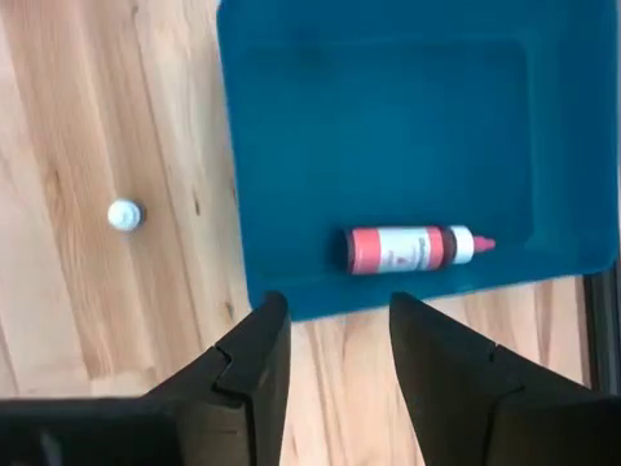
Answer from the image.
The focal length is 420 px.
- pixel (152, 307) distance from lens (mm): 288
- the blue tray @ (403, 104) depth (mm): 318
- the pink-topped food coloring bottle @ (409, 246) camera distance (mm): 290
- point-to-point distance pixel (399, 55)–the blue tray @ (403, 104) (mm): 36
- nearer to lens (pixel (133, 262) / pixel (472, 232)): pixel (133, 262)
